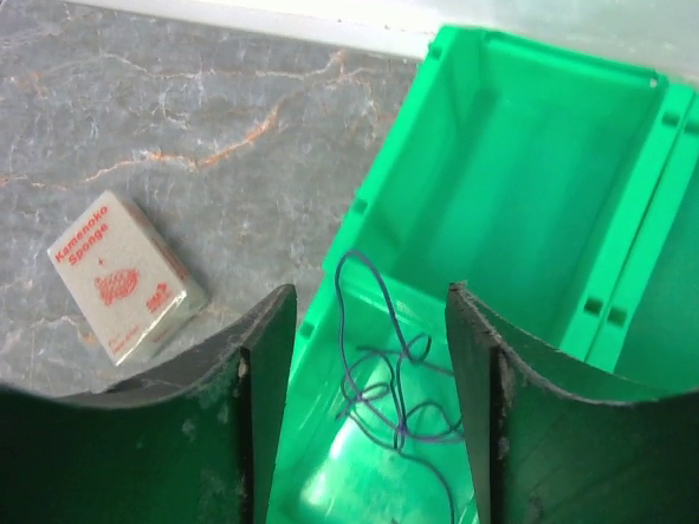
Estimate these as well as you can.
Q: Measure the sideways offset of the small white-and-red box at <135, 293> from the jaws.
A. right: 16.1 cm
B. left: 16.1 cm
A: B
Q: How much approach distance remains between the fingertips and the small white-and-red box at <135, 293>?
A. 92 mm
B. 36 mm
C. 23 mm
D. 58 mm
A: A
